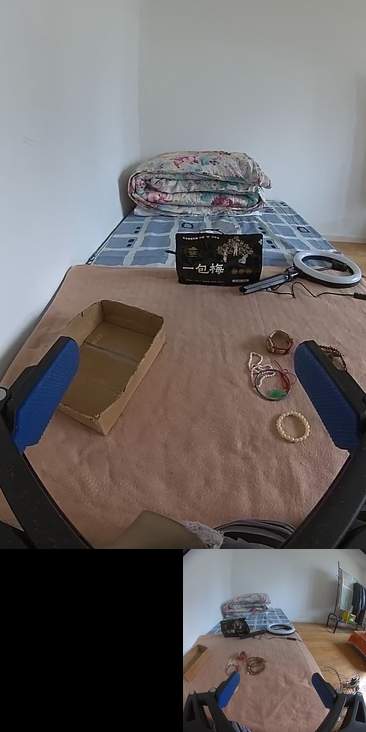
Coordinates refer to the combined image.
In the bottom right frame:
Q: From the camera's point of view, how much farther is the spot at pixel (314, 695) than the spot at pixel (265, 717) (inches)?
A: Around 2.6 inches deeper.
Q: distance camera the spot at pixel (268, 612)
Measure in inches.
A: Roughly 54.0 inches from the viewpoint.
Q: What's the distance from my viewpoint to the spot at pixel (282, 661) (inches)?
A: Estimated at 17.7 inches.
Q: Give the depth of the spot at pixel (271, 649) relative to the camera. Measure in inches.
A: About 21.3 inches.
